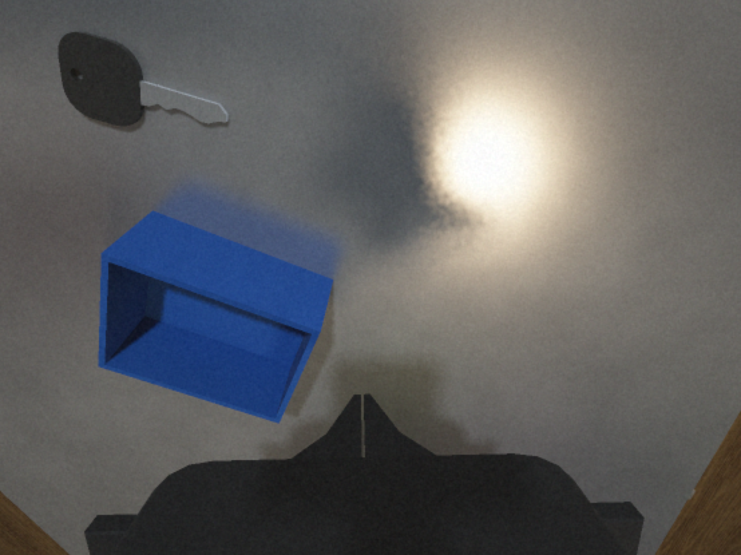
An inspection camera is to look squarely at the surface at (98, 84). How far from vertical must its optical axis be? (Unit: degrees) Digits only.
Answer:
0
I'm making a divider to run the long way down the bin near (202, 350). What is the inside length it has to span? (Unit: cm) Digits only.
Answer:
7.7
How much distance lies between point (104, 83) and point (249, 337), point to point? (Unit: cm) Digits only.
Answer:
11.8
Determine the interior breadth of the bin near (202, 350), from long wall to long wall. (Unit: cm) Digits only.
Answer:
5.5
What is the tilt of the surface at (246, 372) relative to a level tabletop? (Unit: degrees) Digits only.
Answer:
90
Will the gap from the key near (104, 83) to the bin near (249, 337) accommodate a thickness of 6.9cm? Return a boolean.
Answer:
false
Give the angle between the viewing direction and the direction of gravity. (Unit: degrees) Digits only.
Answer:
32
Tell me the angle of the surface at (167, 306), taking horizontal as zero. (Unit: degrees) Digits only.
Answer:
0
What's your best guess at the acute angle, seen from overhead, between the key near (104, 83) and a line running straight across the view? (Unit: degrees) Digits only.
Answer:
16
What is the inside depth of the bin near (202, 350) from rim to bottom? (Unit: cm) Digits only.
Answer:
3.5
